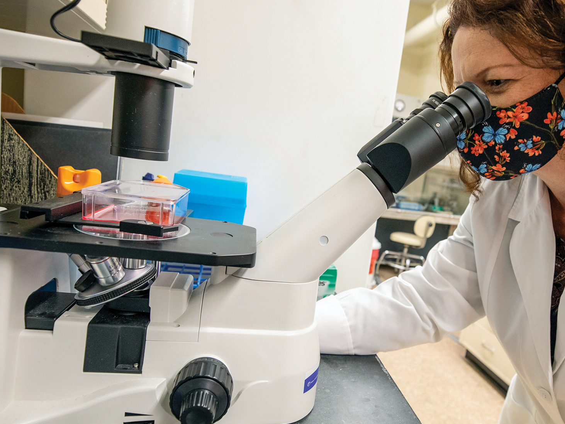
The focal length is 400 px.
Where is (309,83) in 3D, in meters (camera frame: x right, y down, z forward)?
(0.09, -0.39, 1.23)

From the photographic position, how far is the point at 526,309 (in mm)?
736

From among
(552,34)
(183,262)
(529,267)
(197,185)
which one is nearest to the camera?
(183,262)

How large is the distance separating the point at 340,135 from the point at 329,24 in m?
0.33

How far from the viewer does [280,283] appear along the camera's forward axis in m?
0.56

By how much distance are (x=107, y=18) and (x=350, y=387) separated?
26.3 inches

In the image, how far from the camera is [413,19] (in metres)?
4.87

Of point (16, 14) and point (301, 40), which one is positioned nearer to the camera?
point (16, 14)

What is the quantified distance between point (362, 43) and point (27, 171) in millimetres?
946

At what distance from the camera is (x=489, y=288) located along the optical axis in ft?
2.71

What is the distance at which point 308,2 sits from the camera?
1206 millimetres

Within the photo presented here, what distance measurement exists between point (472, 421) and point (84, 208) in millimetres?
2170

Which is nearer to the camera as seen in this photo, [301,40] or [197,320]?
[197,320]

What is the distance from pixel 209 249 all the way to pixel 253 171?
731 mm

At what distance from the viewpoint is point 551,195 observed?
32.5 inches

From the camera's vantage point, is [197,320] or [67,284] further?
[67,284]

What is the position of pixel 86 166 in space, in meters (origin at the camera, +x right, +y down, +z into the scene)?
(-0.49, -0.11, 1.11)

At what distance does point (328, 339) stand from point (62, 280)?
0.46m

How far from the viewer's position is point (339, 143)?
127cm

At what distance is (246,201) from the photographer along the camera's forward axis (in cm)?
120

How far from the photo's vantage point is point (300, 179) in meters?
1.27

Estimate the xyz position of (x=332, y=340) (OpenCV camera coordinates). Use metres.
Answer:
(0.10, 0.26, 0.79)

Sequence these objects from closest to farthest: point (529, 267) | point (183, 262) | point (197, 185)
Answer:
point (183, 262)
point (529, 267)
point (197, 185)
